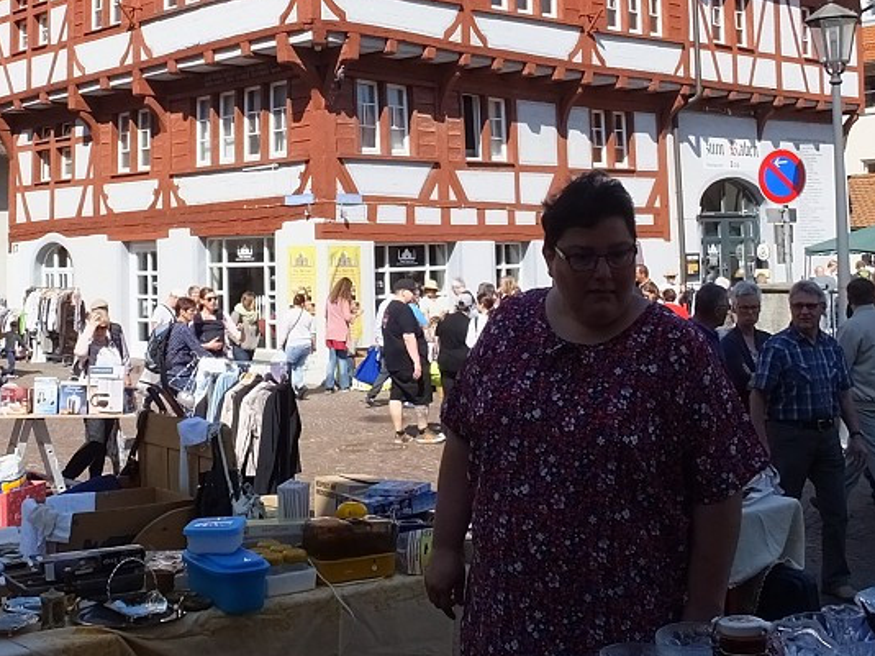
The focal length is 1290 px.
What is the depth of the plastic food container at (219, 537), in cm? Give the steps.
Edges: (184, 537), (245, 534)
Physical size ≈ 22.2 cm
Apparent size = √((245 − 184)² + (537 − 534)²) = 61 px
Depth = focal length × physical size / apparent size = 1290 × 22.2 / 61 = 469.5 cm
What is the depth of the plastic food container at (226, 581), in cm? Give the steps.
Edges: (186, 581), (268, 581)
Physical size ≈ 28.9 cm
Apparent size = 268 − 186 = 82 px
Depth = focal length × physical size / apparent size = 1290 × 28.9 / 82 = 454.6 cm
